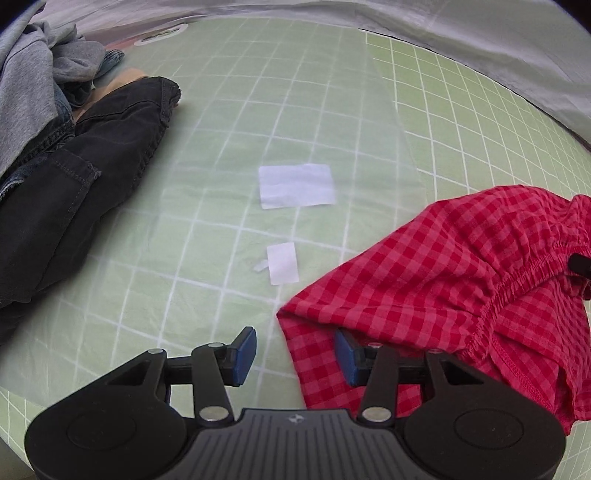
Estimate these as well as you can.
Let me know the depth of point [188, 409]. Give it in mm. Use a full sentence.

Looking through the camera, point [188, 409] is about 160 mm away.

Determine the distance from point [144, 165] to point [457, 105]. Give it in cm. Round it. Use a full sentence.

Between point [144, 165] and point [457, 105], the distance is 36 cm.

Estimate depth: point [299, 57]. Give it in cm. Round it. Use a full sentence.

In camera coordinates, point [299, 57] has a depth of 26 cm.

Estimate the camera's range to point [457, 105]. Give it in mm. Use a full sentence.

In this image, the depth of point [457, 105] is roughly 255 mm.

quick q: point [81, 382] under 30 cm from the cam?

Yes.

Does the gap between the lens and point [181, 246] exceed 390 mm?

No.

